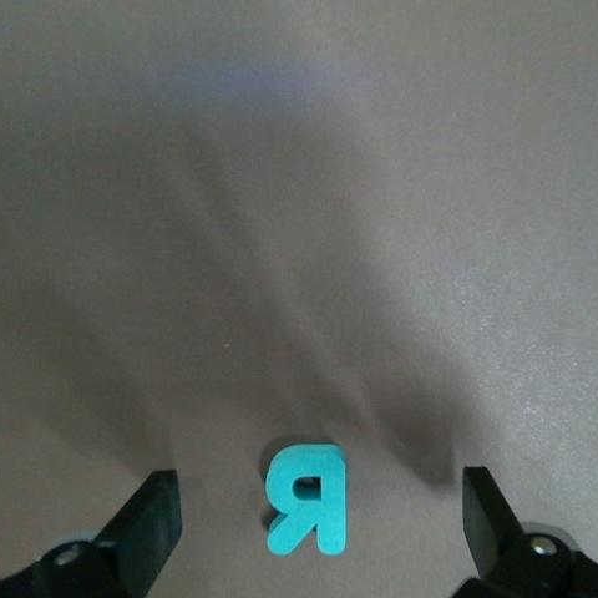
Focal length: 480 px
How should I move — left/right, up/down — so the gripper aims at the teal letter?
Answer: 0.004 metres left, 0.004 metres down
